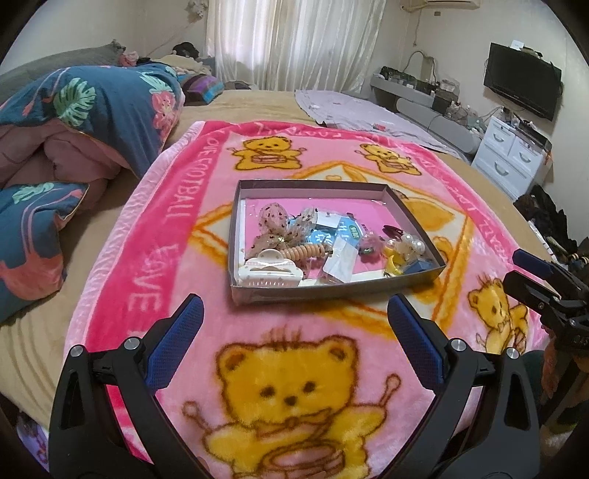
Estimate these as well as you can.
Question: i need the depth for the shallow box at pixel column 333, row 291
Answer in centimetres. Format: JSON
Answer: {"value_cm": 25.5}

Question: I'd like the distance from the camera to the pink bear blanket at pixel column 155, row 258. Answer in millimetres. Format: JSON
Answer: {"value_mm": 293}

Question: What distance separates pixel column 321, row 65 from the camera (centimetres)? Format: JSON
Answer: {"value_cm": 219.6}

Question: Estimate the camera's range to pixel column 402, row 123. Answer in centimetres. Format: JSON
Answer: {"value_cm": 112.8}

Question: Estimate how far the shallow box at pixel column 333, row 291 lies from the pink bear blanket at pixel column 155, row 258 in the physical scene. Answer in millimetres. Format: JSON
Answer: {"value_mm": 258}

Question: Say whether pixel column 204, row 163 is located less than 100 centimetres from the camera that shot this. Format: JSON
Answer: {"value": true}

